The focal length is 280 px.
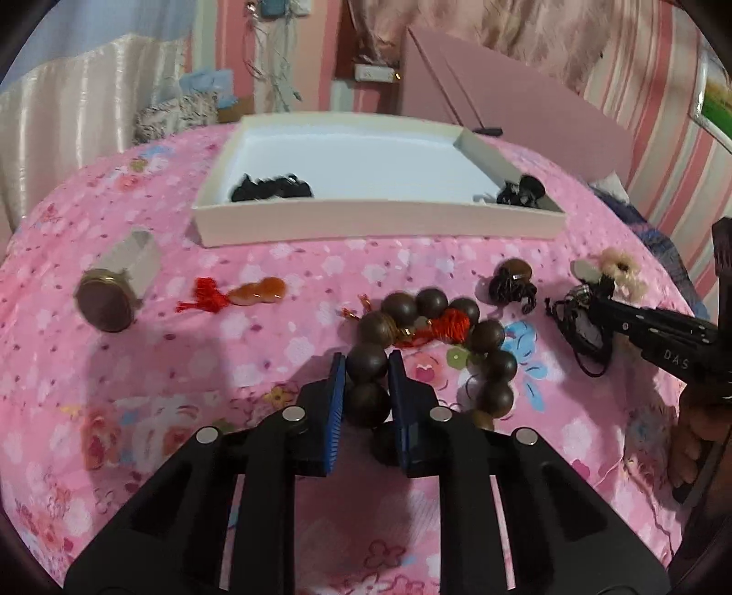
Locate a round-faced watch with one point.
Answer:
[108,302]

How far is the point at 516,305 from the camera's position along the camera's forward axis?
0.176m

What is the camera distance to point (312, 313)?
153mm

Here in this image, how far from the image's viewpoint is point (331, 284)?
0.554 ft

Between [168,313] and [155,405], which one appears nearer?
[155,405]

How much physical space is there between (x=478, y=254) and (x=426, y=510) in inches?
7.18

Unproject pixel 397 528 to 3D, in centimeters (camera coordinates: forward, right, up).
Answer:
(8.2, 1.2, -9.4)

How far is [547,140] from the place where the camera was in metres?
1.064

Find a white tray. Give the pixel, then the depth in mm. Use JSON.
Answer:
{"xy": [366, 224], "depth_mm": 195}

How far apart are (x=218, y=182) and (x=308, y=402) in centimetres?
20.9

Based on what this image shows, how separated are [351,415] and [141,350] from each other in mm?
121

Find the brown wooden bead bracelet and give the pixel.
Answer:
[490,334]

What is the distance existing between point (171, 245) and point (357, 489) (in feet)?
0.660

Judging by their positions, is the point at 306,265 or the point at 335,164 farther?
the point at 335,164

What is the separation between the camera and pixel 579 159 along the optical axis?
117.3 cm

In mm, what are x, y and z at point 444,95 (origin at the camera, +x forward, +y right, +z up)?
(860, 300, 747)

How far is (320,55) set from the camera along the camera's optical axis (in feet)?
2.477

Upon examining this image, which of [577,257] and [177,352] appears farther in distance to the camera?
[577,257]

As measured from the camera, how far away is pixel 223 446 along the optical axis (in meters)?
0.061

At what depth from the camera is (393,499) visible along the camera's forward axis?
0.301 feet
